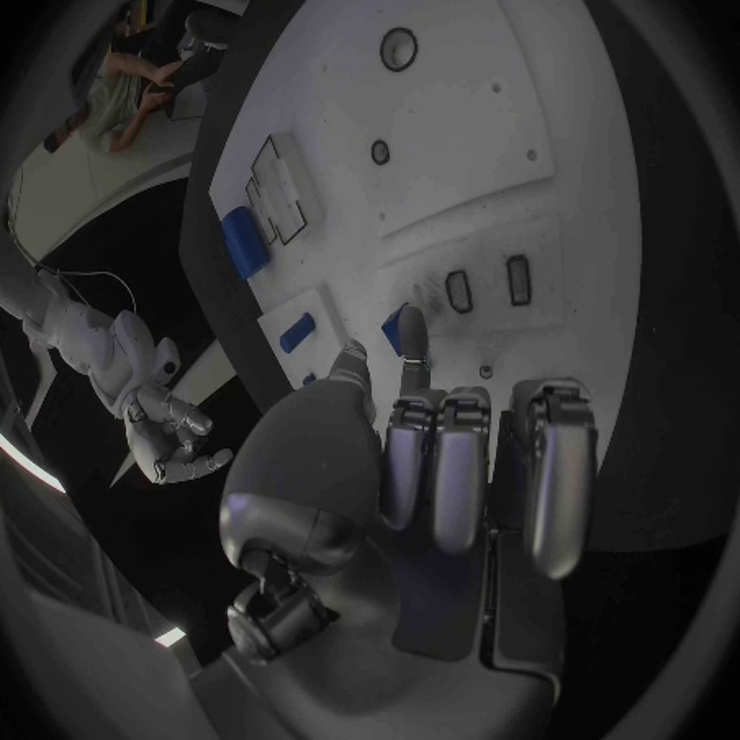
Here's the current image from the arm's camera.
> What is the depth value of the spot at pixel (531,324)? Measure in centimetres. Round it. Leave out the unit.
11
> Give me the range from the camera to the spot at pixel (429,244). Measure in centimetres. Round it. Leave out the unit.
13
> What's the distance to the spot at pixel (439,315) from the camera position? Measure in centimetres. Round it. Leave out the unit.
14
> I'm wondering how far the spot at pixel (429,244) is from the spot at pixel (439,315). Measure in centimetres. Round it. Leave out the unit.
4
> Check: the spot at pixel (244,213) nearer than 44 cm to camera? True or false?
true
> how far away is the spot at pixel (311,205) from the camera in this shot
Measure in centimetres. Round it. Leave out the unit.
15
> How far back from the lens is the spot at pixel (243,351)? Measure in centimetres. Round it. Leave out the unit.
45
